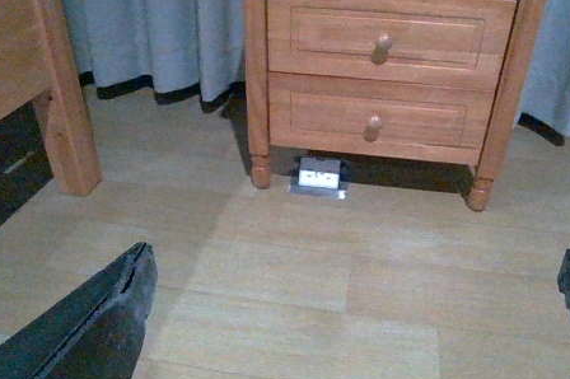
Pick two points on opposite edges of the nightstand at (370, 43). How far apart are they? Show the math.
True span ≈ 42.7 cm
Endpoints: (247, 31), (528, 60)
Apparent span = sqrt((528 - 247)^2 + (60 - 31)^2) = 282 px
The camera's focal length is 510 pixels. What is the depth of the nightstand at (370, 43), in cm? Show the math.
Depth = focal length * true span / apparent span = 510 * 42.7 / 282 = 77.2 cm
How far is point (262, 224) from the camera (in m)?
0.892
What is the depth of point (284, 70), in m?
0.841
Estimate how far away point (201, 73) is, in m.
1.171
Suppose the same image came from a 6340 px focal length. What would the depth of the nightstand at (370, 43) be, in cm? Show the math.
Depth = focal length * true span / apparent span = 6340 * 42.7 / 282 = 960.0 cm
